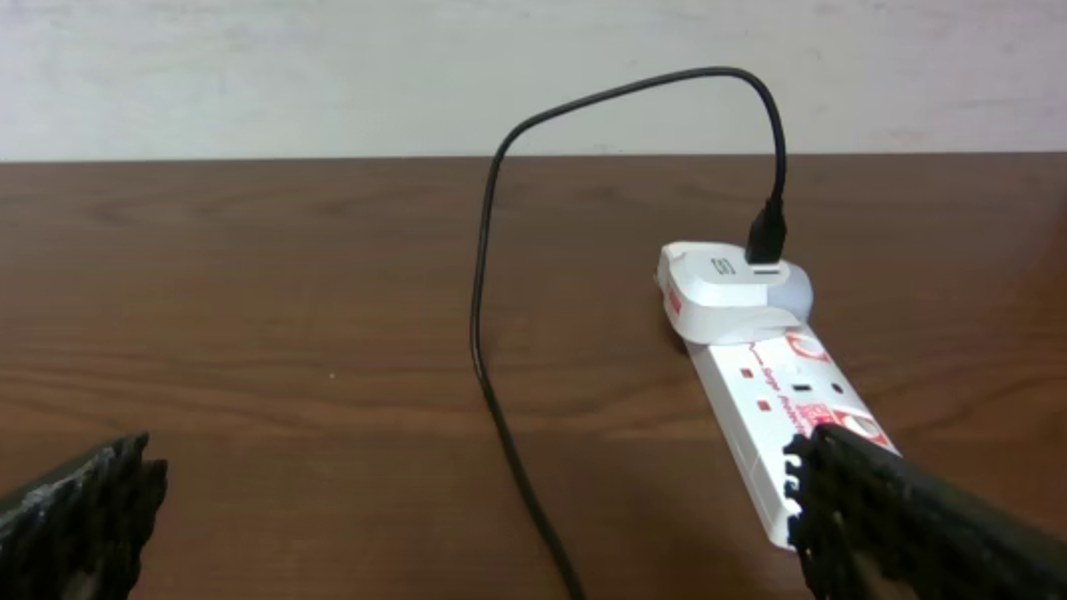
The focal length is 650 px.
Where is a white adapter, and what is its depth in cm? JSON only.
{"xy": [738, 303], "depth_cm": 32.2}
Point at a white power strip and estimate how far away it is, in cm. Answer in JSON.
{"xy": [778, 389], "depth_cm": 30.5}
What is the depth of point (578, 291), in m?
0.427
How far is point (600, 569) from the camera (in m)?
0.260
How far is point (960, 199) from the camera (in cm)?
52.2
